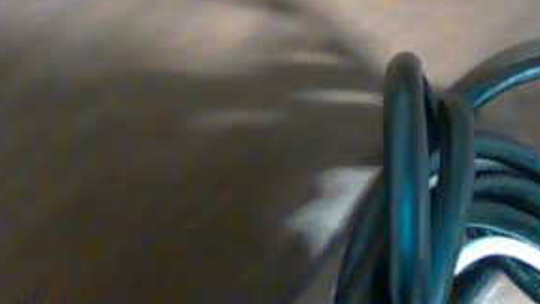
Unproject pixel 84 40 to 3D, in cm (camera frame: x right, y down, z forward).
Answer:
(-2.9, -1.8, 10.2)

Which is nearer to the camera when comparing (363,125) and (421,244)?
(421,244)

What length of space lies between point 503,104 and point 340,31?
1.47 inches

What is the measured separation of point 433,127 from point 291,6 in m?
0.03

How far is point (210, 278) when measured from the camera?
0.345ft

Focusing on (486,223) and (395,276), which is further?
(486,223)

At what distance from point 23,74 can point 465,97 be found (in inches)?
3.04

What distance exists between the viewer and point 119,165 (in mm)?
103

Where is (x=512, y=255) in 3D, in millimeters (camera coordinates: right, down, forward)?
(45, 19, 109)

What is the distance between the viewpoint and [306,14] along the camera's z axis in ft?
0.36

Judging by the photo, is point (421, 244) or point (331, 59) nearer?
point (421, 244)

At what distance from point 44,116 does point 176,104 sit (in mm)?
20

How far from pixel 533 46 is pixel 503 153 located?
0.03 metres

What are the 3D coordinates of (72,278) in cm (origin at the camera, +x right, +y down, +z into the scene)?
(-3.0, 2.0, 10.0)

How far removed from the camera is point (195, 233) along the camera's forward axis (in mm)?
105

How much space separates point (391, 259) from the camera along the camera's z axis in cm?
7.8

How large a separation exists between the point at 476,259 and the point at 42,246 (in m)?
0.07

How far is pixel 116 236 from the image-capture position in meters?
0.10

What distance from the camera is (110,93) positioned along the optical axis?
0.10 meters

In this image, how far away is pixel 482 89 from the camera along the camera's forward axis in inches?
4.56

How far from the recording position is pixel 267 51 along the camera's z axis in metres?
0.11
